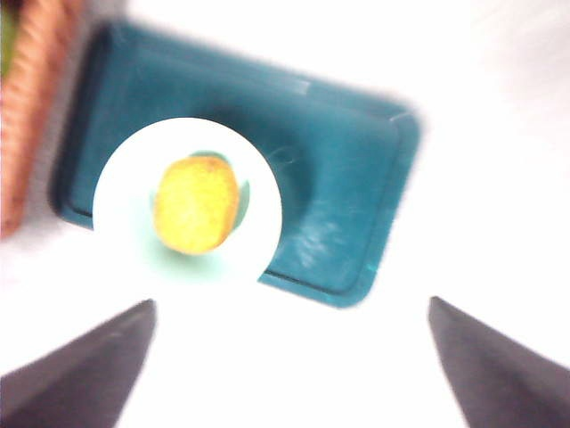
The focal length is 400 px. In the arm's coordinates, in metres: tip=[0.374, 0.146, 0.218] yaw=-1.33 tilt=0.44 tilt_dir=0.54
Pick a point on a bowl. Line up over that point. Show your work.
Bowl: at (259, 197)
Going straight down, the gripper lands at: (324, 264)
Gap right in the picture ≈ -0.044 m
Gap up in the picture ≈ 0.048 m
Picture right, in the arm's axes = (cos(yaw), sin(yaw)) = (cos(-1.33), sin(-1.33)) = (0.238, -0.971)
Picture up, in the arm's axes = (-sin(yaw), cos(yaw)) = (0.971, 0.238)
Move = gap right · picture right + gap up · picture up = -0.044 · (0.238, -0.971) + 0.048 · (0.971, 0.238) = (0.036, 0.054) m
Target = tip + move = (0.374, 0.146) + (0.036, 0.054) = (0.410, 0.200) m
Length of the move = √(0.036² + 0.054²) = 0.065 m
Lined up before the move (within 0.02 m)? 0.065 ≥ 0.02, so no
